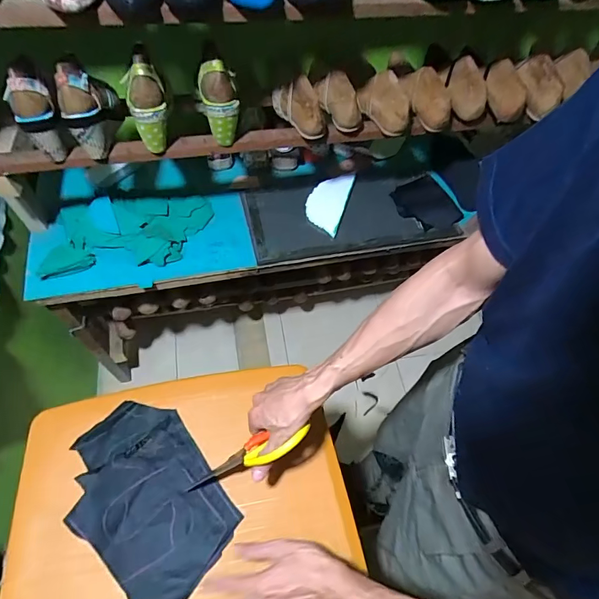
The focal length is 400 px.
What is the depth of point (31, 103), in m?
0.65
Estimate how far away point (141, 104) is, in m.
0.69
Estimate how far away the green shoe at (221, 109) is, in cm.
74.1
